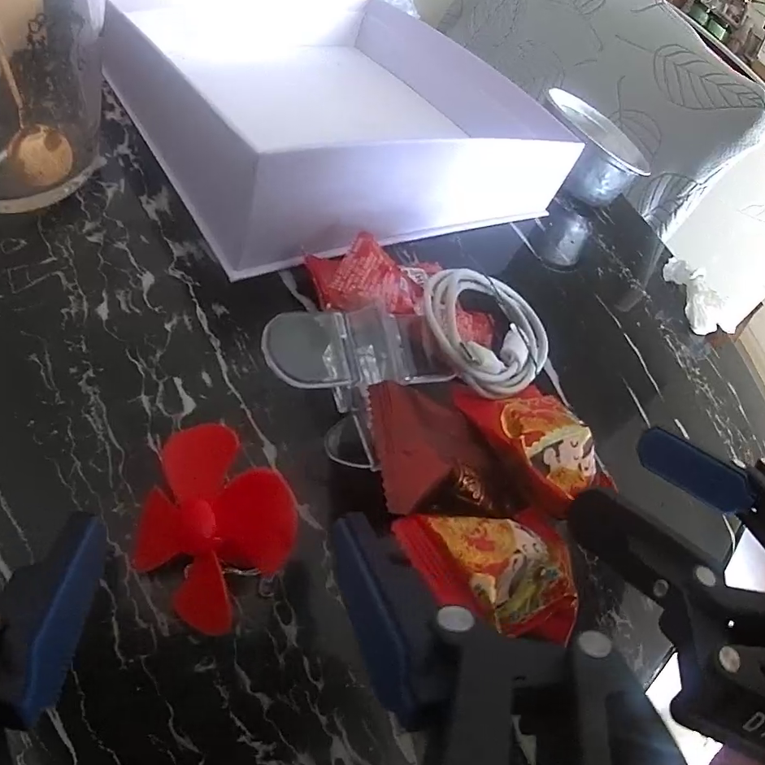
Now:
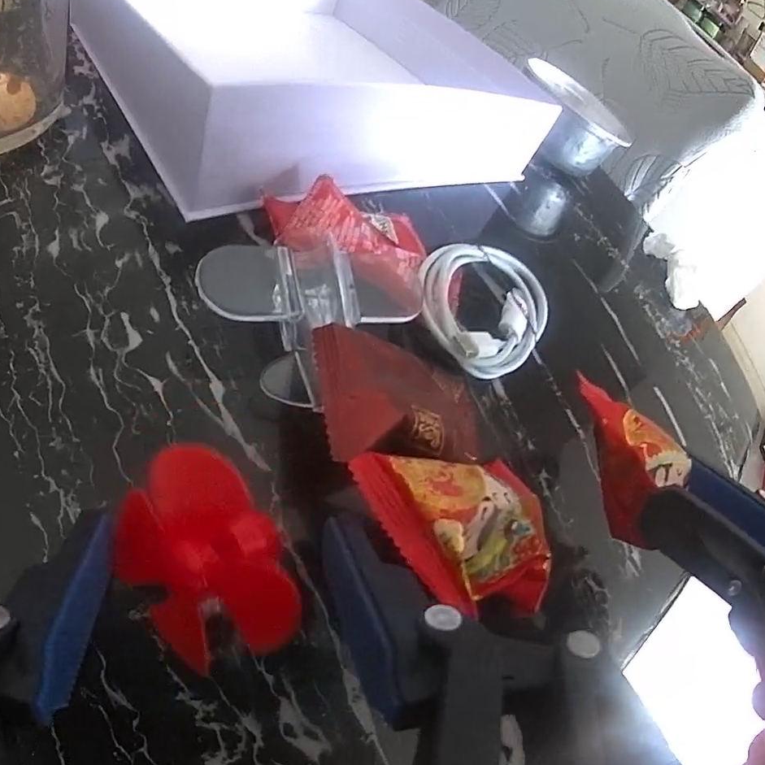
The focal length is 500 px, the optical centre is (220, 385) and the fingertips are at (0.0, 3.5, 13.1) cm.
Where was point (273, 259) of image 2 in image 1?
[328, 326]
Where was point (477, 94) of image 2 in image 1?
[515, 142]
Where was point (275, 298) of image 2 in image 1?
[326, 361]
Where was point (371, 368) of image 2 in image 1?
[420, 425]
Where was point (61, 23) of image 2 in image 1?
[95, 73]
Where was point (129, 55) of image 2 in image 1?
[166, 107]
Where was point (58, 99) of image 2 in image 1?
[94, 149]
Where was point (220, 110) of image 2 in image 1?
[267, 176]
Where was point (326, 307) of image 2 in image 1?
[373, 365]
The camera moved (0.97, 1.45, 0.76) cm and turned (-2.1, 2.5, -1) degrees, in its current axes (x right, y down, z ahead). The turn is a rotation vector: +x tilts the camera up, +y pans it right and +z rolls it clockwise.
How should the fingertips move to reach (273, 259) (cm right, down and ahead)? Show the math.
In image 1: (328, 326)
Lens distortion: small
With the camera's turn undone = (328, 326) rotated by (2.1, -2.5, 1) degrees = (307, 310)
Parallax in y = 310 - 259 = 51 px
Pixels from centre = 310 - 385 = -75 px
Depth = (focal length * move down - pixels from centre * move ahead) / parallax = (500 * 1.45 - (-75) * 0.76) / 51 = (725 - (-57)) / 51 = 782 / 51 = 15.3 cm
Right of the camera = (x - centre x) * depth / focal length = (273 - 220) * 15.3 / 500 = 1.6 cm
Down from the camera = (y - centre y) * depth / focal length = (259 - 385) * 15.3 / 500 = -3.9 cm
From the fingertips = (right, down, depth) - fingertips = (1.6, -3.9, 15.3) - (0.0, 3.5, 13.1) = (1.6, -7.4, 2.2) cm
Between the fingers? no
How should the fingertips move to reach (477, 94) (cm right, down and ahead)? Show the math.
In image 1: (515, 142)
Lens distortion: too large to triangulate
Estimated depth ~ 17.3 cm
Right of the camera ~ 11.5 cm
Down from the camera ~ -12.9 cm
From the fingertips = (right, down, depth) - fingertips = (11.5, -12.9, 17.3) - (0.0, 3.5, 13.1) = (11.5, -16.4, 4.2) cm
Between the fingers? no
